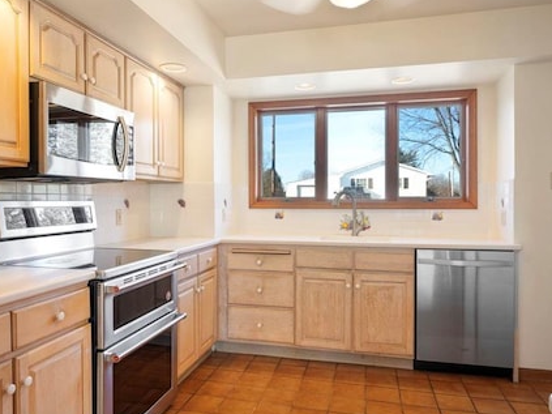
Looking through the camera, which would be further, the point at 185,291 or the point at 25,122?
the point at 185,291

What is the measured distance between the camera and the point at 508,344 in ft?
9.37

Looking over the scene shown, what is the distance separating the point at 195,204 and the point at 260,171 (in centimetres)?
79

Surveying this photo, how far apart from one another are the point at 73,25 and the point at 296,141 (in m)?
2.14

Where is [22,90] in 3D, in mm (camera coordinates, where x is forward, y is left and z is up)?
(1724, 1062, 487)

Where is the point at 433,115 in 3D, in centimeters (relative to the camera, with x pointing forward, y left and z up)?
(355, -128, 75)

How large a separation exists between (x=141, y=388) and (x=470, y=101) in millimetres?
3117

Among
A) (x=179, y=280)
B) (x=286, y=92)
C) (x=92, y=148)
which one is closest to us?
(x=92, y=148)

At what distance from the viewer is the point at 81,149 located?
2022mm

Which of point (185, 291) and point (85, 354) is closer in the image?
point (85, 354)

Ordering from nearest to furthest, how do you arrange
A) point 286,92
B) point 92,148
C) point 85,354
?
point 85,354, point 92,148, point 286,92

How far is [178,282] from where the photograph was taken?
2475 mm

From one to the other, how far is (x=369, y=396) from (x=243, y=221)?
182cm

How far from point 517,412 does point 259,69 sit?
105 inches

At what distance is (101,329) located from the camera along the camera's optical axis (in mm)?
1703

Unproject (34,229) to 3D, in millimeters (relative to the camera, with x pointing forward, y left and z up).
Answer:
(2034, 1195, -109)

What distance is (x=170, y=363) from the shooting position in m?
2.31

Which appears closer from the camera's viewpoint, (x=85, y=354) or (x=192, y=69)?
(x=85, y=354)

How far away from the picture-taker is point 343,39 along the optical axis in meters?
2.94

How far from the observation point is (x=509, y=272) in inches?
112

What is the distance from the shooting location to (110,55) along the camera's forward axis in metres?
2.33

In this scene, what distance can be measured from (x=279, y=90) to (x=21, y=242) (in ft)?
7.36

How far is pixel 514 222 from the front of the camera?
9.51 ft
